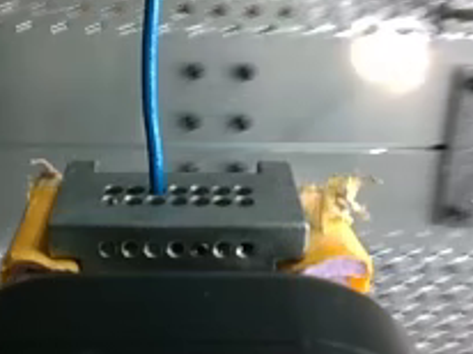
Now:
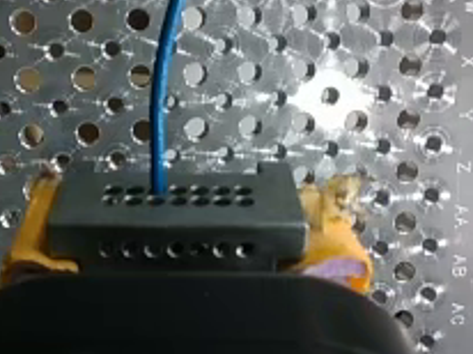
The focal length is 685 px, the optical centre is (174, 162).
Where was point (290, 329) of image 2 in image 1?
on the gripper
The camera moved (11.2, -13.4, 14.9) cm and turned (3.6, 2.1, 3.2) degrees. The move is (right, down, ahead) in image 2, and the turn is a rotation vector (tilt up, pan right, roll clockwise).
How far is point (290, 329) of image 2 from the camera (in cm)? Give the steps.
Same point in image 1: it moves with the camera, so can't triangulate
Depth by eye ≈ 7.9 cm
